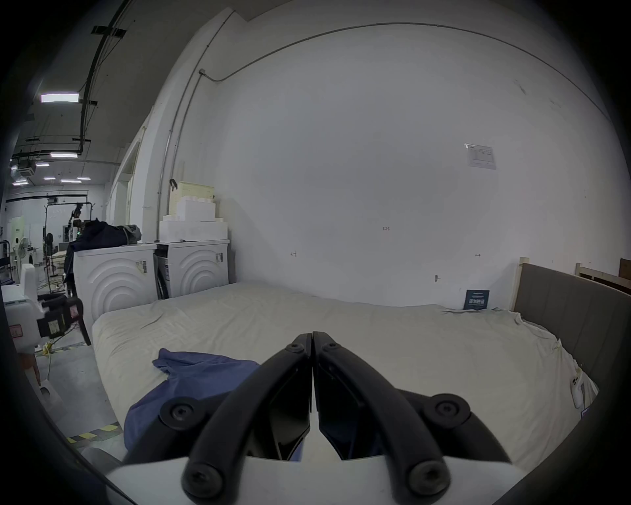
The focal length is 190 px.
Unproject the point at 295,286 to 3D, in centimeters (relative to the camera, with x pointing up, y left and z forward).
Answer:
(-25.0, 15.4, 136.1)

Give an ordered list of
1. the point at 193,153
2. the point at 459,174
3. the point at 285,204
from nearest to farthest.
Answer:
1. the point at 459,174
2. the point at 285,204
3. the point at 193,153

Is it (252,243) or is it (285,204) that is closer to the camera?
(285,204)

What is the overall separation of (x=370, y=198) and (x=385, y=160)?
0.269m

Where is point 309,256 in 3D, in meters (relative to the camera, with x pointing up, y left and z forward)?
(-0.025, 0.044, 1.300)

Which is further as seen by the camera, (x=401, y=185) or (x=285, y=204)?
(x=285, y=204)

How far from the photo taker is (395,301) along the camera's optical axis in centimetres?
107.8

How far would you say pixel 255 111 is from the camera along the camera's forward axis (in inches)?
55.47

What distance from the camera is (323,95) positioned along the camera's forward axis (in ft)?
3.727

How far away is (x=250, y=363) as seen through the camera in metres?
0.482

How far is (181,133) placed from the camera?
4.997ft

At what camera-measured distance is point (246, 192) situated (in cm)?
150.2

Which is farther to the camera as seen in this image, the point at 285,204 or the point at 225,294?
the point at 285,204

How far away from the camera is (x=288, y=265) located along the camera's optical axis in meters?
1.375

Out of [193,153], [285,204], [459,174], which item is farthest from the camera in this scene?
[193,153]

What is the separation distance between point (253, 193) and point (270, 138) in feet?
1.648

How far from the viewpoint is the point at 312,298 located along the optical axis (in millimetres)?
1146

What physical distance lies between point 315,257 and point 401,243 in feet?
1.893

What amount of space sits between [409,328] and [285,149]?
1.447 m

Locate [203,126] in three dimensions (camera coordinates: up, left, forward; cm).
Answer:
(162.7, 145.0, 176.1)

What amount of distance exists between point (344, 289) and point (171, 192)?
1652mm

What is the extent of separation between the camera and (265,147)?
1385 mm

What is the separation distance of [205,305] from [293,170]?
3.552 feet
